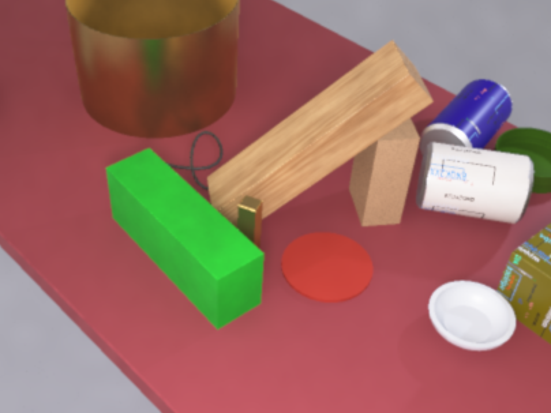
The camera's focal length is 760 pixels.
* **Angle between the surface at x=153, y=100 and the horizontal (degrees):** 89
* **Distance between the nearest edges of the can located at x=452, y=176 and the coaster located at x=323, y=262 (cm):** 8.3
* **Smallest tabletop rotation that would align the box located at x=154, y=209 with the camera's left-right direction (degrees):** 50
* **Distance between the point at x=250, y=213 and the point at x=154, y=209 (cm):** 9.5
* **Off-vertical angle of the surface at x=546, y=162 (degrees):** 90
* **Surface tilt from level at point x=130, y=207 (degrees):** 90
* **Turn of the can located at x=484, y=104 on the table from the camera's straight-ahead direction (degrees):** 32
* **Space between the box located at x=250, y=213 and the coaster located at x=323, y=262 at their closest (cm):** 2.7
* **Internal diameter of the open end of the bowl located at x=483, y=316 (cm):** 7.1
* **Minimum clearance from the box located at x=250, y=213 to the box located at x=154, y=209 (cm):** 2.5
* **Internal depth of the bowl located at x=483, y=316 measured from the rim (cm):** 1.7
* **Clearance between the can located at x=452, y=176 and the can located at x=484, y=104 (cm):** 0.5
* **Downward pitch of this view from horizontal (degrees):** 44
